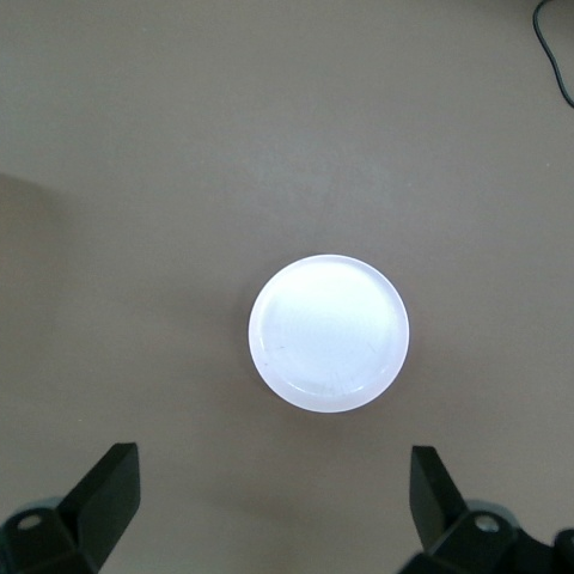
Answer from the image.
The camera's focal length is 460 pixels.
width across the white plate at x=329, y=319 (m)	0.185
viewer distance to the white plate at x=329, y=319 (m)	0.546
